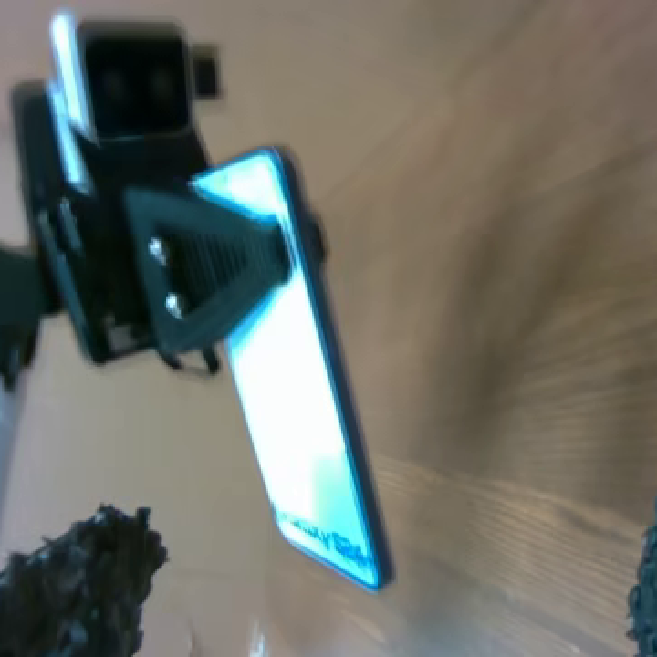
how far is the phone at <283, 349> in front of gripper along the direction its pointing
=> About 109 millimeters along the axis.
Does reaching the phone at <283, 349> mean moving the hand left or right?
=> Left, I think.
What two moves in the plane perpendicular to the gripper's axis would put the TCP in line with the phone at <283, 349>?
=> Move 41 millimeters to the left and 20 millimeters down.
